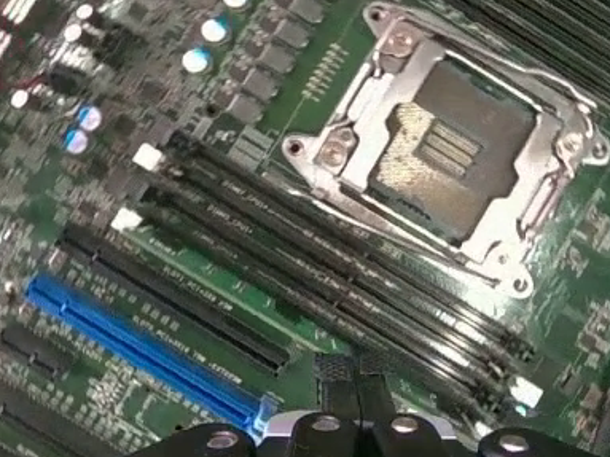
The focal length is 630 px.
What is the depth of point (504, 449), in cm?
9.3
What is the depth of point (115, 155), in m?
0.223
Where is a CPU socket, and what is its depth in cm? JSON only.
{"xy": [451, 148], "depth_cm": 22.4}
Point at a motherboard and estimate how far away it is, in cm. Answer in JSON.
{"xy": [338, 104], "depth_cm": 22.4}
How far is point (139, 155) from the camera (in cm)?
20.5
